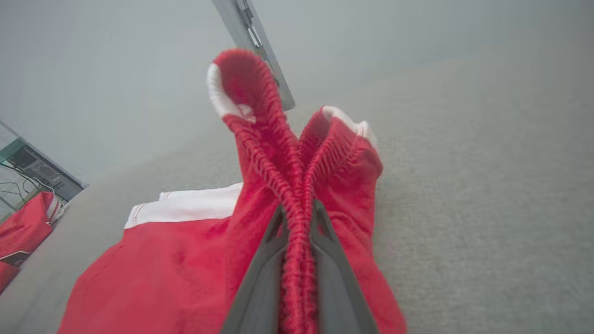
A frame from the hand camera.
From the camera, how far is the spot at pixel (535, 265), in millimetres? about 102mm
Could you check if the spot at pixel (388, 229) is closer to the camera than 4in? no
